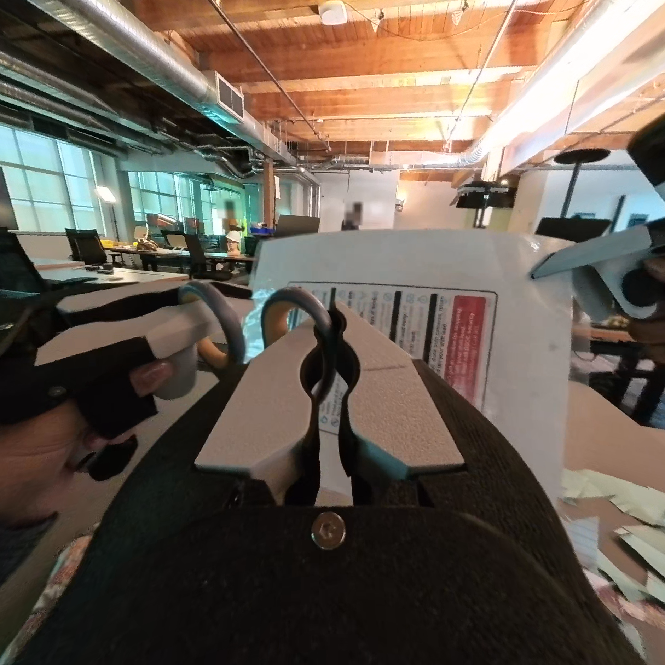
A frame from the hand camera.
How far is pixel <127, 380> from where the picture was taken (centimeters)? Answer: 14.0 cm
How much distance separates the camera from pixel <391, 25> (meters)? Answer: 3.369 m
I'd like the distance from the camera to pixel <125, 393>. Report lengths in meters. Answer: 0.140 m
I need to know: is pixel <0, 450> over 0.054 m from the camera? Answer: yes
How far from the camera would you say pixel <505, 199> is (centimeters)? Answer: 144.8 cm
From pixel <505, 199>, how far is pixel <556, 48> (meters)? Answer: 2.434 m
